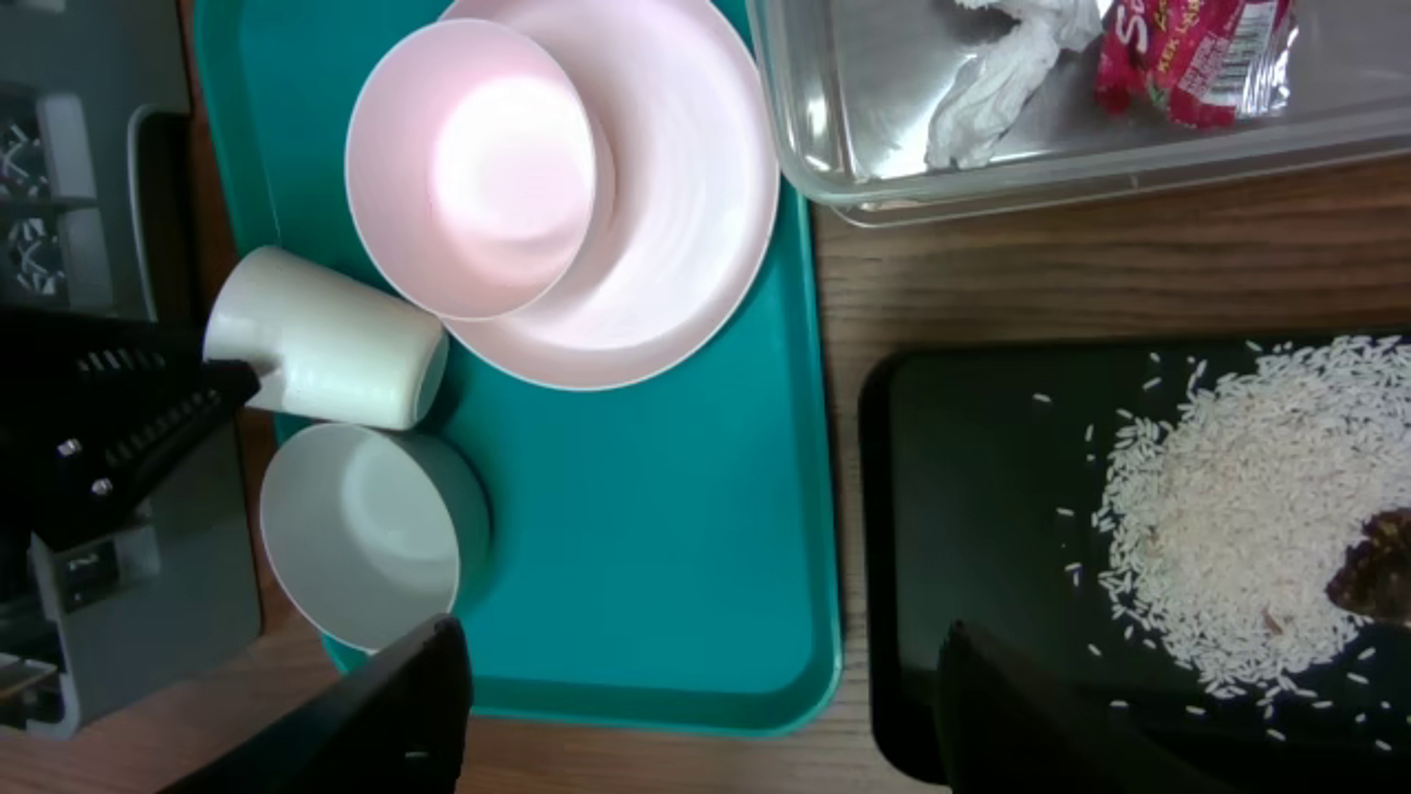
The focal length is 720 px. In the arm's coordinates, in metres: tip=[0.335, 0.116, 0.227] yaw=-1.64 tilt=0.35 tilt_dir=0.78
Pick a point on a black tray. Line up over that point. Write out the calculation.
Black tray: at (977, 451)
Going straight down, the gripper lands at: (843, 370)
Offset right in the picture ≈ 0.058 m
Offset up in the picture ≈ -0.032 m
Picture right, in the arm's axes = (cos(yaw), sin(yaw)) = (cos(-1.64), sin(-1.64)) = (-0.069, -0.998)
Picture up, in the arm's axes = (-sin(yaw), cos(yaw)) = (0.998, -0.069)
Move = offset right * picture right + offset up * picture up = 0.058 * (-0.069, -0.998) + (-0.032) * (0.998, -0.069) = (-0.036, -0.056) m
Goal = tip + move = (0.335, 0.116) + (-0.036, -0.056) = (0.299, 0.060) m
Length of the move = sqrt((-0.036)^2 + (-0.056)^2) = 0.067 m
Lined up before the move (within 0.02 m)? 0.067 >= 0.02, so no
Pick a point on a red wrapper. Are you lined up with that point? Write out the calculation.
Red wrapper: at (1193, 51)
Going straight down, the gripper lands at: (843, 370)
Offset right in the picture ≈ 0.111 m
Offset up in the picture ≈ 0.116 m
Picture right, in the arm's axes = (cos(yaw), sin(yaw)) = (cos(-1.64), sin(-1.64)) = (-0.069, -0.998)
Picture up, in the arm's axes = (-sin(yaw), cos(yaw)) = (0.998, -0.069)
Move = offset right * picture right + offset up * picture up = 0.111 * (-0.069, -0.998) + 0.116 * (0.998, -0.069) = (0.108, -0.119) m
Goal = tip + move = (0.335, 0.116) + (0.108, -0.119) = (0.443, -0.003) m
Length of the move = sqrt(0.108^2 + (-0.119)^2) = 0.161 m
Lined up (within 0.02 m)? 0.161 >= 0.02, so no
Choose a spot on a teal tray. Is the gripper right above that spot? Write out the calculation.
Teal tray: at (649, 618)
Going straight down, the gripper lands at: (843, 370)
Offset right in the picture ≈ -0.093 m
Offset up in the picture ≈ -0.134 m
Picture right, in the arm's axes = (cos(yaw), sin(yaw)) = (cos(-1.64), sin(-1.64)) = (-0.069, -0.998)
Picture up, in the arm's axes = (-sin(yaw), cos(yaw)) = (0.998, -0.069)
Move = offset right * picture right + offset up * picture up = -0.093 * (-0.069, -0.998) + (-0.134) * (0.998, -0.069) = (-0.127, 0.102) m
Goal = tip + move = (0.335, 0.116) + (-0.127, 0.102) = (0.208, 0.218) m
Length of the move = sqrt((-0.127)^2 + 0.102^2) = 0.163 m
Lined up (within 0.02 m)? 0.163 >= 0.02, so no
